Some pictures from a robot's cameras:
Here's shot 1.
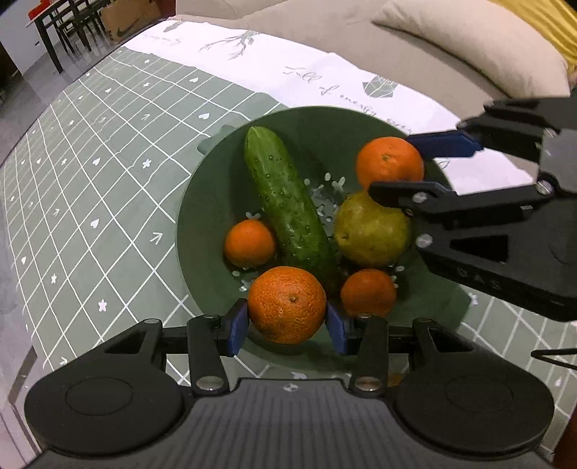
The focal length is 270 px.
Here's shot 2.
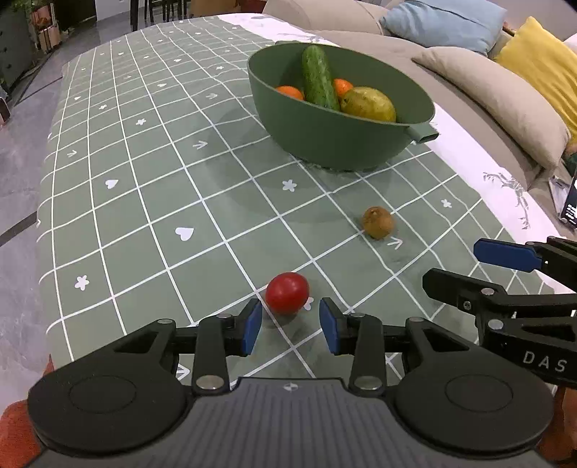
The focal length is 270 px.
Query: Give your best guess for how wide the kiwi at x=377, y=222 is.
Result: 2.8 cm
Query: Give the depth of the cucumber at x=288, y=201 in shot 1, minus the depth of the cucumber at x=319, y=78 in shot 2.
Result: -6.4 cm
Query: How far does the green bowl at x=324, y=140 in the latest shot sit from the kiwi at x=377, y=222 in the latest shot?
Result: 7.9 cm
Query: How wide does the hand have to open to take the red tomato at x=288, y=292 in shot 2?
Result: 2.9 cm
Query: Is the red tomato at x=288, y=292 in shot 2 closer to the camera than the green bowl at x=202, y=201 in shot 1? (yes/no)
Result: yes
